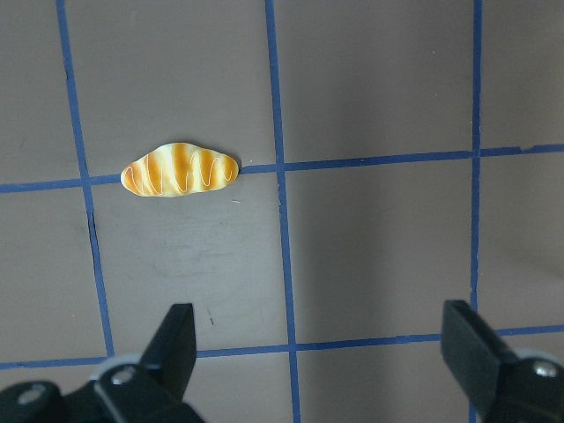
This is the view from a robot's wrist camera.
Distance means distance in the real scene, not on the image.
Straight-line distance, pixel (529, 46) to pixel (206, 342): 21 inches.
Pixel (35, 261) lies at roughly 20 inches from the camera.
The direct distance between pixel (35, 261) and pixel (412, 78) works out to 20 inches.
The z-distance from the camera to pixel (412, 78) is 19 inches.
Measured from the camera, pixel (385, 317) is 21 inches away.
